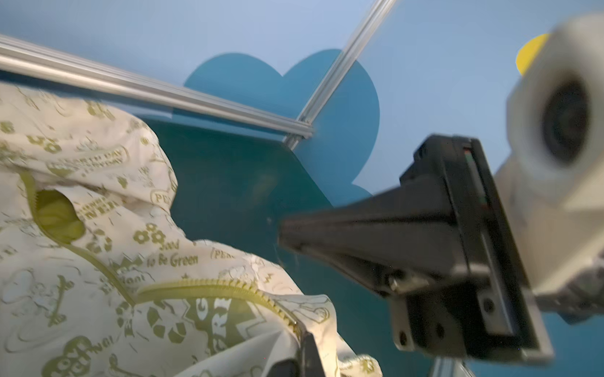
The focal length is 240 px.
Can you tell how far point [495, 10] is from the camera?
58.3 cm
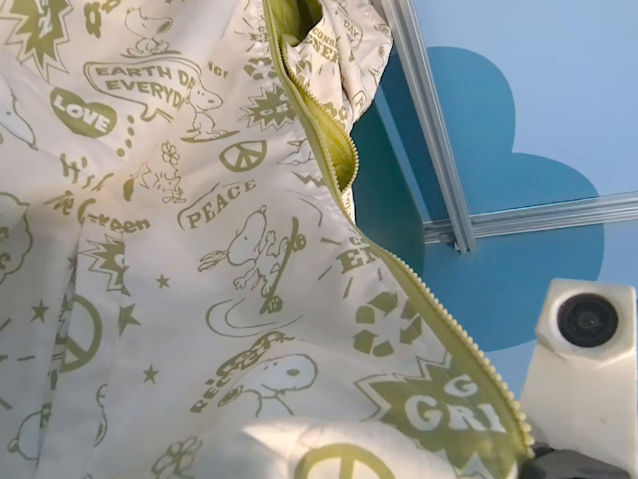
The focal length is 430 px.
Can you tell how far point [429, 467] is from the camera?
10.4 cm
